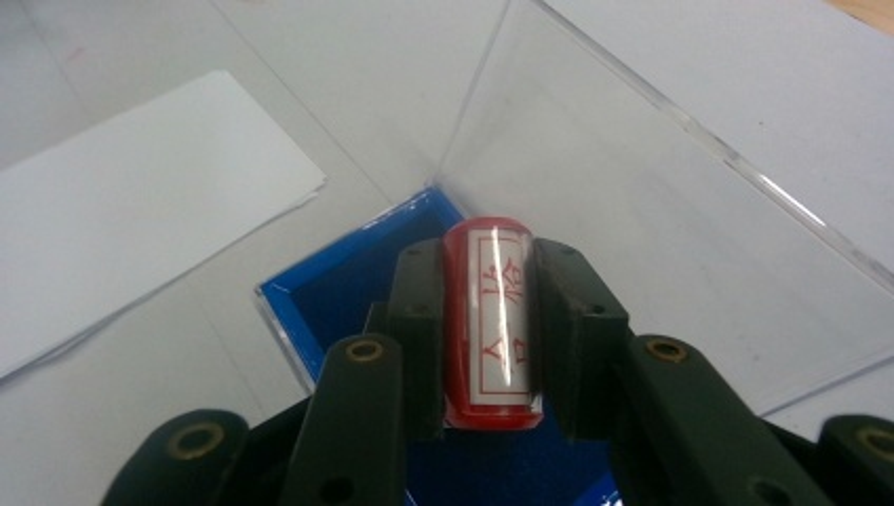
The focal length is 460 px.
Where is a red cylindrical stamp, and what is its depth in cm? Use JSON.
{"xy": [492, 391], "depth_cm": 8.4}
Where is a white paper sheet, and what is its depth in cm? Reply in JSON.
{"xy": [129, 203], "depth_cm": 21.0}
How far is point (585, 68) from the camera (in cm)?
25.5
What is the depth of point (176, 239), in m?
0.20
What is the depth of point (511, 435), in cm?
15.2
